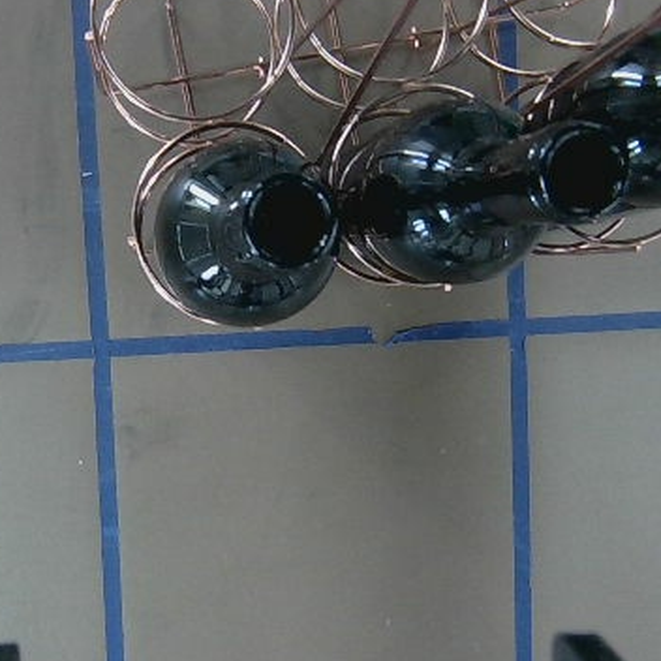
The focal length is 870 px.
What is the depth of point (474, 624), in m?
0.51
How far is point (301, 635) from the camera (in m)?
0.50
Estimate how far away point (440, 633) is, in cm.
50.6
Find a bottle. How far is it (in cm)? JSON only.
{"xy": [246, 215], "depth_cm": 23.2}
